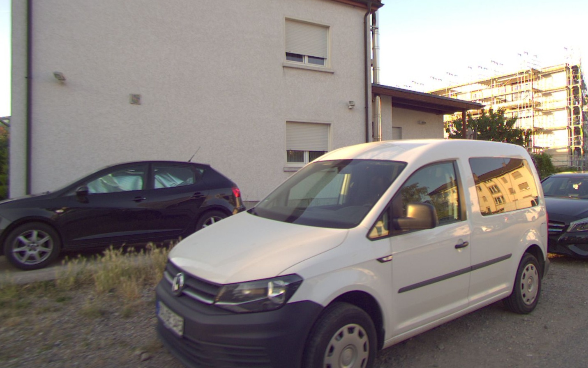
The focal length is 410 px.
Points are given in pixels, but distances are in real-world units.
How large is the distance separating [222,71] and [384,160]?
23.5 feet

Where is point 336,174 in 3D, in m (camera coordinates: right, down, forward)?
(0.39, -0.08, 3.67)

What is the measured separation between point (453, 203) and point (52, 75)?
806 centimetres

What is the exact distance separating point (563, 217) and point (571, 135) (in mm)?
43578

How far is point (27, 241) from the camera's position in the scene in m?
5.55

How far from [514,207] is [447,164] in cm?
100

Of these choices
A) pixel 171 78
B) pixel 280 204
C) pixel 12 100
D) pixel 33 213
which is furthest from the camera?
pixel 171 78

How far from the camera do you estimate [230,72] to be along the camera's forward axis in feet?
32.5

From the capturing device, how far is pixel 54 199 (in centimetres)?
581

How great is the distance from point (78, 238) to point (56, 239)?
0.85 ft

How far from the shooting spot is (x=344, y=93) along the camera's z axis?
1135cm

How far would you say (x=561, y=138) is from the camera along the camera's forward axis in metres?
42.4

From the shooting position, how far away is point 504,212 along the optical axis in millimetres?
3889

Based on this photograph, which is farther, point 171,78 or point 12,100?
point 171,78

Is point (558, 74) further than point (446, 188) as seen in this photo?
Yes

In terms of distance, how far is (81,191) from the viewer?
5.75 meters

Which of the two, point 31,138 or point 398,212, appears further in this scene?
point 31,138

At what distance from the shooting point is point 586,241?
625cm

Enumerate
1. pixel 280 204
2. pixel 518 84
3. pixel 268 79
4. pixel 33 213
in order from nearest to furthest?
pixel 280 204 → pixel 33 213 → pixel 268 79 → pixel 518 84

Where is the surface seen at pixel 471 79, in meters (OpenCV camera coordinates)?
(21.41, -12.06, 47.68)

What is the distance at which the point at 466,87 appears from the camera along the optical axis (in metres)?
52.4

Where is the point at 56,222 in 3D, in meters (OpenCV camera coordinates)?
(-3.24, 0.50, 5.74)

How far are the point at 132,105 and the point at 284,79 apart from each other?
3749 millimetres
